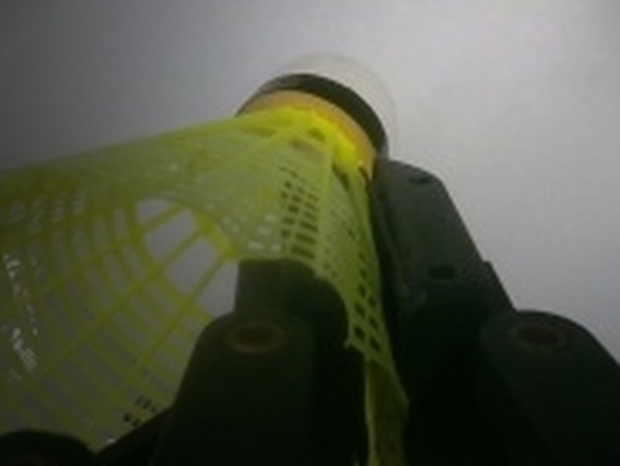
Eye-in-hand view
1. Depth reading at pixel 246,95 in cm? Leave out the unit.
34.9
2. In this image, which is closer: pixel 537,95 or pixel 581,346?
pixel 581,346
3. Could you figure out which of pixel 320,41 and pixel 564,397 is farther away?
pixel 320,41
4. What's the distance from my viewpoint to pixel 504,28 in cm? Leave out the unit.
38.3
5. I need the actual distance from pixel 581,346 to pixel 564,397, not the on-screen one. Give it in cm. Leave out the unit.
0.9
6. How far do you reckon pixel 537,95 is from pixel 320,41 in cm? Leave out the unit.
12.1
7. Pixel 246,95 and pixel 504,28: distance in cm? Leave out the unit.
14.5
